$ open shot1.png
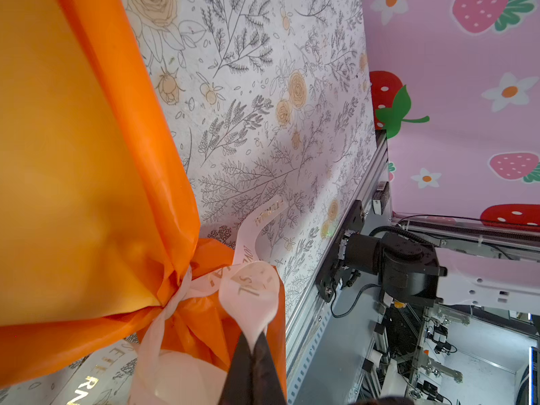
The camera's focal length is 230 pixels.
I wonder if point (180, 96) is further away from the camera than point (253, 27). no
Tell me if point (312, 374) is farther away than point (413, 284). yes
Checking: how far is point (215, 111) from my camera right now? 7.9 inches
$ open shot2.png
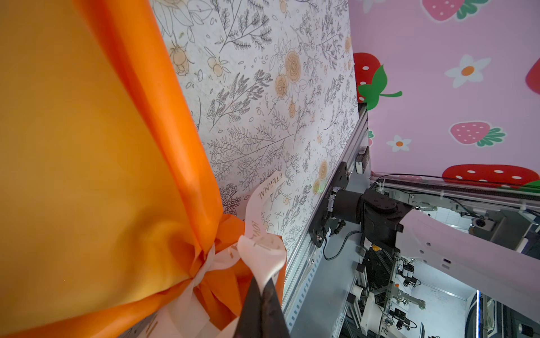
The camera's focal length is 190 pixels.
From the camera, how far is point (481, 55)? 14.7 inches
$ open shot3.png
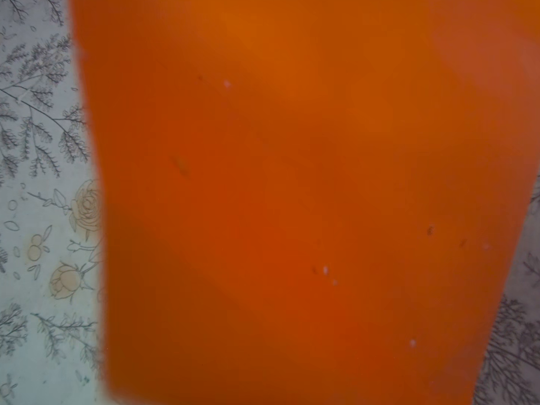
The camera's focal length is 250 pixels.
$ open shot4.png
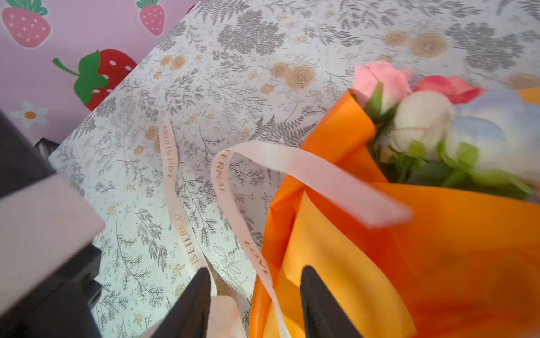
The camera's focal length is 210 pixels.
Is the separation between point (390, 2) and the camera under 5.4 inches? no
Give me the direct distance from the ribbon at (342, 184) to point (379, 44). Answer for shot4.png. 10.0 inches
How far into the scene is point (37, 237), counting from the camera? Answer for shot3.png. 6.0 inches
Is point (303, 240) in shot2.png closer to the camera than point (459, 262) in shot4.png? no
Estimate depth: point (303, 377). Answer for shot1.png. 15.3 inches
